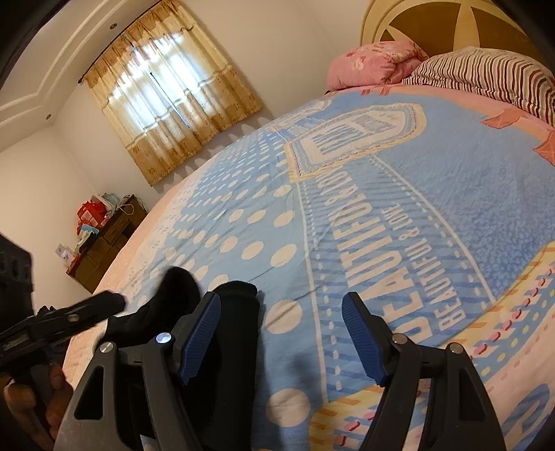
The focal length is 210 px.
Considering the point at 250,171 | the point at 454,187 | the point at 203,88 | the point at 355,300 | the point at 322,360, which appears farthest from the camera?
the point at 203,88

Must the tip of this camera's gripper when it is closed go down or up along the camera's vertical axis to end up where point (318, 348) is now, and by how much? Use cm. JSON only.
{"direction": "down", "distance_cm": 3.9}

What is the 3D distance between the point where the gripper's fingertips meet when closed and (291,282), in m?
0.059

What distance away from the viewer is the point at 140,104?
5.172 ft

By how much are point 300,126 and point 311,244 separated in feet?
1.885

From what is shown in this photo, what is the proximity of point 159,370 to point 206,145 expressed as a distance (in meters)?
2.338

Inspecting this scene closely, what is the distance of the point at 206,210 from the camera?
48.0 centimetres

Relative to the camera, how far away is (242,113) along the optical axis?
1.803 metres

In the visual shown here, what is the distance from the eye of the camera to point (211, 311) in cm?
10.0

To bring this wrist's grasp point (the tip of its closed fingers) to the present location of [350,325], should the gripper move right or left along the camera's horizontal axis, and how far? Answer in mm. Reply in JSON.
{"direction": "right", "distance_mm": 35}

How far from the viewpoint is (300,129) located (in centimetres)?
60.1

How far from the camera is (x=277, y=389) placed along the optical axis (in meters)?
0.123

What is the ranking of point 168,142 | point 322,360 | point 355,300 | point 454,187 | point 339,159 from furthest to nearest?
point 168,142 > point 339,159 > point 454,187 > point 322,360 > point 355,300

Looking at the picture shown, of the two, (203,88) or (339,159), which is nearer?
(339,159)

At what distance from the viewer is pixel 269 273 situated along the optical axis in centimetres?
21.3

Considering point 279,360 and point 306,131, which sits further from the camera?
point 306,131

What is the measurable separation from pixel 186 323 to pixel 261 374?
0.087 metres

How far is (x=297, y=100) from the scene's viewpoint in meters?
1.801

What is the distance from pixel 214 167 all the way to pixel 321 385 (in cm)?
98.1

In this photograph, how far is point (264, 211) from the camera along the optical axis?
0.317 meters

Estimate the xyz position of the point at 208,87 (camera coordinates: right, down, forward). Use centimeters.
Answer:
(-68.9, -147.8, 161.4)

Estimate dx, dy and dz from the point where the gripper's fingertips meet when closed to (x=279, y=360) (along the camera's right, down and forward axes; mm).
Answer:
(-2, 52, 9)

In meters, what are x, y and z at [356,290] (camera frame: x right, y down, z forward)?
(0.058, 0.038, 0.149)

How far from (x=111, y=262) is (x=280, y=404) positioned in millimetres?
2178

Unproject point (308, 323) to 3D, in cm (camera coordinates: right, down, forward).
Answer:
(2.2, 6.3, 15.0)

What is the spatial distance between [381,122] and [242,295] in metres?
0.415

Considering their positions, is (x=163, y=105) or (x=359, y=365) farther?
(x=163, y=105)
